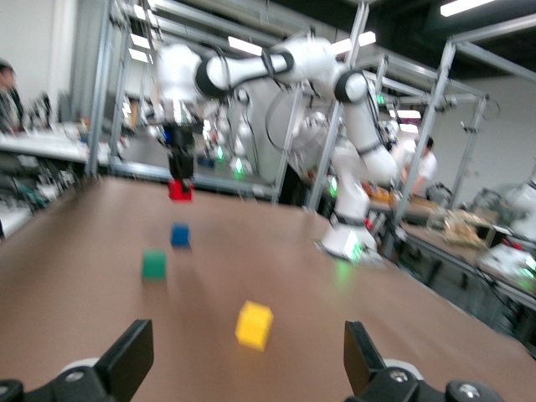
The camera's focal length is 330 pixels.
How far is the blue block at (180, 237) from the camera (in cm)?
100.6
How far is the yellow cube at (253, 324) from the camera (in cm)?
59.2
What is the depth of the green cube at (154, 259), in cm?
72.8
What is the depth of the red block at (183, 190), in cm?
78.4
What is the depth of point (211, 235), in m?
1.11
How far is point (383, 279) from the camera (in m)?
1.07
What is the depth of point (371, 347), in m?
0.12
